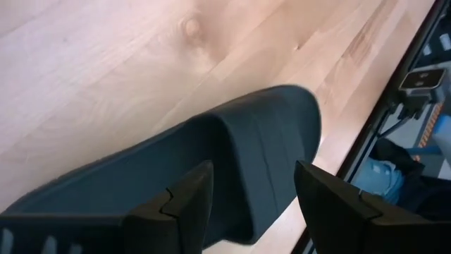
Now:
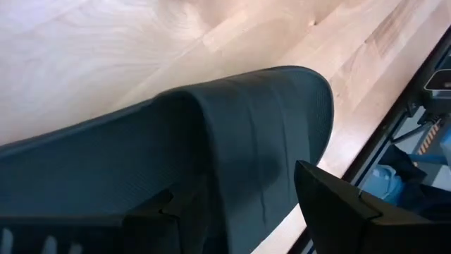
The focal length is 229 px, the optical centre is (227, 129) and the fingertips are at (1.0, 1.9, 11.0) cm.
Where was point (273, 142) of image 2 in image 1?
[275, 148]
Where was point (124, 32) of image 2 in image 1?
[156, 75]
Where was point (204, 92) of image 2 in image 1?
[225, 114]
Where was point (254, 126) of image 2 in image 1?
[259, 135]
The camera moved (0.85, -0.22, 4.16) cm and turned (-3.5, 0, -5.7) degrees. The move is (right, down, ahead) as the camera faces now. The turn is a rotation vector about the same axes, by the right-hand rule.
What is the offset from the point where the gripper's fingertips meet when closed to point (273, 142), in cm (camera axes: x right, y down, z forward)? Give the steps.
Match in image 1: (275, 148)
Lens distortion: small
Corrected for the turn = (275, 148) rotated by (3.5, 0, 5.7) degrees = (273, 139)
Shift in y = 139 - 142 = -3 px, too small to triangulate
Depth ≈ 10.9 cm
Right of the camera = (x - centre x) · depth / focal length = (273 - 227) · 10.9 / 229 = 2.2 cm
Down from the camera = (y - centre y) · depth / focal length = (142 - 129) · 10.9 / 229 = 0.6 cm
Offset = (right, down, depth) - fingertips = (2.2, 0.6, 10.9) - (1.0, 1.9, 11.0) = (1.2, -1.3, -0.1) cm
If I closed now, would that point be between the fingertips? maybe
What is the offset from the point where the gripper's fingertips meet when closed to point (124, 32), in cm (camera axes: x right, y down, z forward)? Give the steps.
Match in image 1: (156, 75)
Lens distortion: small
Corrected for the turn = (156, 75) rotated by (3.5, 0, 5.7) degrees = (161, 53)
Shift in x = 161 - 124 = 37 px
Pixels from centre = 161 - 227 = -66 px
Depth = (focal length · move right - pixels from centre · move ahead) / shift = (229 · 0.85 - (-66) · 4.16) / 37 = (194.65 - (-274.56)) / 37 = 469.21 / 37 = 12.7 cm
Right of the camera = (x - centre x) · depth / focal length = (124 - 227) · 12.7 / 229 = -5.7 cm
Down from the camera = (y - centre y) · depth / focal length = (32 - 129) · 12.7 / 229 = -5.4 cm
Offset = (right, down, depth) - fingertips = (-5.7, -5.4, 12.7) - (1.0, 1.9, 11.0) = (-6.7, -7.3, 1.7) cm
If I closed now, would that point be between the fingertips? no
